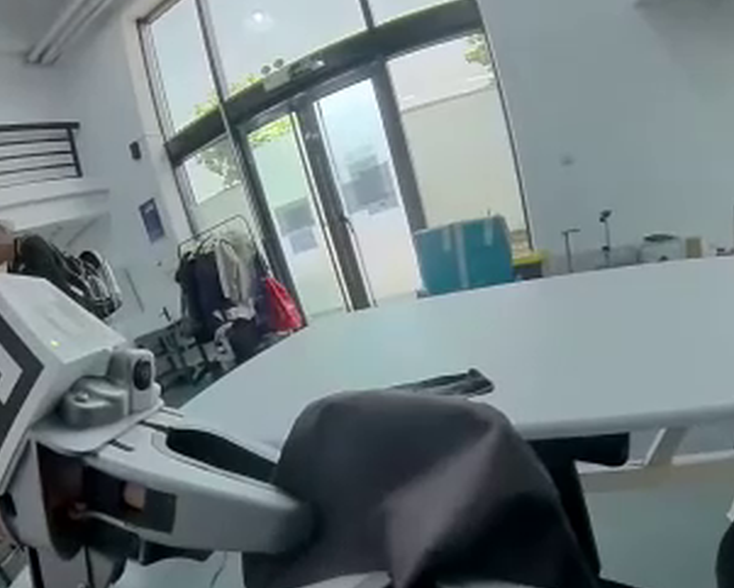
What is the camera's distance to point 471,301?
0.695 meters

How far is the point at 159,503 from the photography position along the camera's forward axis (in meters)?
0.128

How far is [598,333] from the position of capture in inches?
14.48

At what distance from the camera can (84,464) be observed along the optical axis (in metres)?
0.129

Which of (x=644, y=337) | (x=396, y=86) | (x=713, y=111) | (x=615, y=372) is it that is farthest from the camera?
(x=396, y=86)

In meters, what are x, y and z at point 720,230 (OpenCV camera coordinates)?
(2.619, -0.662, 2.125)

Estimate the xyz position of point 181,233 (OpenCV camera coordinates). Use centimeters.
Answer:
(-197.5, -70.6, 392.4)

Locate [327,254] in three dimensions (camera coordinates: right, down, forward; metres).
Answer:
(-0.378, -0.379, 3.654)

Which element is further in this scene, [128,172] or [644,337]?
[128,172]

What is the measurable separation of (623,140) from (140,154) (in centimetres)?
447.7

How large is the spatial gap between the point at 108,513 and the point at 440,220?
10.584ft

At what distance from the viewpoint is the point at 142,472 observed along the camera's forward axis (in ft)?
0.422

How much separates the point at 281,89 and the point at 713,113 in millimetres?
3482

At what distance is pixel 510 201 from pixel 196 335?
336.1 centimetres

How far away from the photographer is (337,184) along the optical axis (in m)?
3.439

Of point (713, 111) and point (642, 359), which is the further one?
point (713, 111)

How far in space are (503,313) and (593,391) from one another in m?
0.301

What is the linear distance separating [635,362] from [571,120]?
9.399 feet

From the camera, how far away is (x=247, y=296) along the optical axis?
3.605 meters

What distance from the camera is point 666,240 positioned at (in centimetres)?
199.9

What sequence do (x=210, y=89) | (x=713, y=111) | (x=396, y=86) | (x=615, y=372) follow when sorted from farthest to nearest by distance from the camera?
(x=210, y=89) > (x=396, y=86) > (x=713, y=111) > (x=615, y=372)

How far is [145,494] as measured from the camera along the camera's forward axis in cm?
12.9

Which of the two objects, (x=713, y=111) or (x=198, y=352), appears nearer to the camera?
(x=713, y=111)
